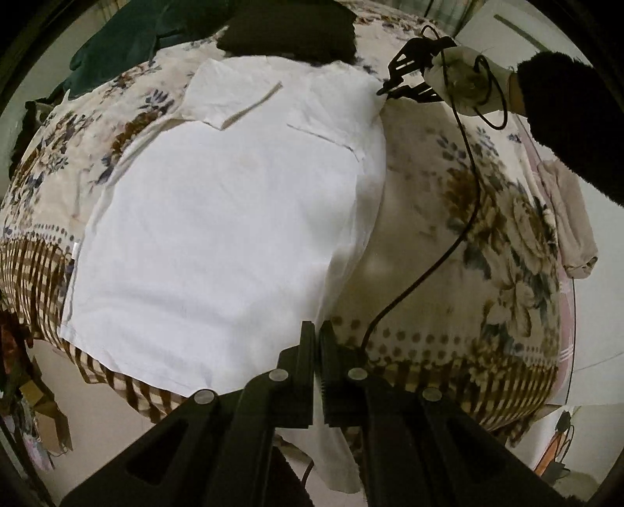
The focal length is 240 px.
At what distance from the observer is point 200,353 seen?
218 millimetres

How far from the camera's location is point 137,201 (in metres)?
0.249

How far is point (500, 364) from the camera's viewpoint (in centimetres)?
24.2

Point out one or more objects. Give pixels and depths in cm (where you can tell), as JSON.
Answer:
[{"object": "beige folded garment", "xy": [569, 218]}, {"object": "white shirt", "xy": [226, 218], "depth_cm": 25.6}, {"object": "floral bedspread", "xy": [460, 218], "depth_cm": 30.1}]

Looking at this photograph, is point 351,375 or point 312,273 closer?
point 351,375

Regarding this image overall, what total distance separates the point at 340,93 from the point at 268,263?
342 millimetres

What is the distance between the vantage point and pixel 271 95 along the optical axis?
33.3cm

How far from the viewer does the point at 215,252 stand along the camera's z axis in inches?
9.65

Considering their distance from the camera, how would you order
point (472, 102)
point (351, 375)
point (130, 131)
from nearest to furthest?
point (351, 375) < point (472, 102) < point (130, 131)

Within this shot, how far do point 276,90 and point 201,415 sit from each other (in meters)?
0.459

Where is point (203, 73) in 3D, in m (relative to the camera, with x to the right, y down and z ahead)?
(-0.241, -0.412, 0.348)

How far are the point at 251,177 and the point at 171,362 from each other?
237 millimetres

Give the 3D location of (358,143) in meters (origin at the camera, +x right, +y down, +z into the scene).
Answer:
(0.065, -0.179, 0.315)

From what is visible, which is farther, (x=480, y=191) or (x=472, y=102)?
(x=480, y=191)

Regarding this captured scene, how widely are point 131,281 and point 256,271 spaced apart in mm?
160

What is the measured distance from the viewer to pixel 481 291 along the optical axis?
0.272 metres

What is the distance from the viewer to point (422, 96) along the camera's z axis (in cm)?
31.3

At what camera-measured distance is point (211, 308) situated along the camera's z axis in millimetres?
232
